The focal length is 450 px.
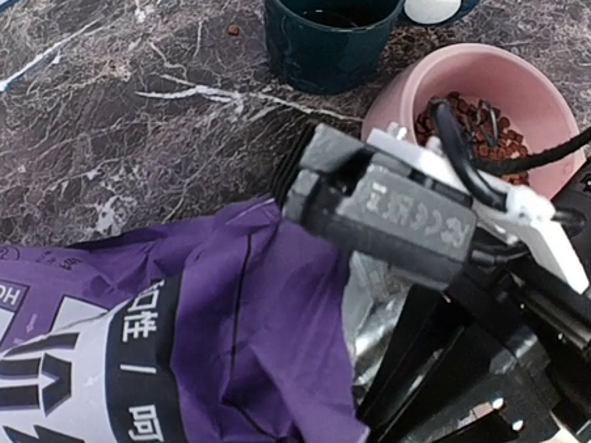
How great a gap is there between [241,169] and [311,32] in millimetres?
104

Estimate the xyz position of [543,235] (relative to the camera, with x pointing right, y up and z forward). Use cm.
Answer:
(6.7, -0.4, 10.9)

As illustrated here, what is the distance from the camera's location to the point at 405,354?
15.1cm

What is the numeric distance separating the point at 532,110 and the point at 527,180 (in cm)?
5.4

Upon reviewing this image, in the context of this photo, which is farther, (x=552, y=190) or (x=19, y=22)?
(x=19, y=22)

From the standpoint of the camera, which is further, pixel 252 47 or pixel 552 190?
pixel 252 47

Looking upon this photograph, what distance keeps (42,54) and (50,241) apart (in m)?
0.160

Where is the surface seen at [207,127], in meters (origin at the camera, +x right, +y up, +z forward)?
(-0.062, 0.065, 0.306)

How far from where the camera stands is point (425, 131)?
11.57 inches

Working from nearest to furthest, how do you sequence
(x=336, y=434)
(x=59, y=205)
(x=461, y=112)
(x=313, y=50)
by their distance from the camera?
(x=336, y=434), (x=313, y=50), (x=59, y=205), (x=461, y=112)

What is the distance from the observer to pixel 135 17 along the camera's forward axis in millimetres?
327

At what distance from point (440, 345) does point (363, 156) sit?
0.262ft

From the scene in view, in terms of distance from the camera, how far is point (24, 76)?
12.17 inches

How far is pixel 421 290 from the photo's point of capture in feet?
0.522

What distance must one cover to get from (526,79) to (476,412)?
0.788ft

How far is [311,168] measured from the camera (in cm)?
10.2

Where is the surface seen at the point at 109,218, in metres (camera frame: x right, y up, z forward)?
(-0.125, 0.002, 0.286)

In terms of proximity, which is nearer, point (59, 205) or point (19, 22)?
point (59, 205)

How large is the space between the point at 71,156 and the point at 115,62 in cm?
8.2

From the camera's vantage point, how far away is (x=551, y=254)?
11.4cm

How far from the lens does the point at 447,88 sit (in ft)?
0.994

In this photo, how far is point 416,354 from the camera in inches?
5.84

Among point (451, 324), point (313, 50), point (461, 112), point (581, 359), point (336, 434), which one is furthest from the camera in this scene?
point (461, 112)
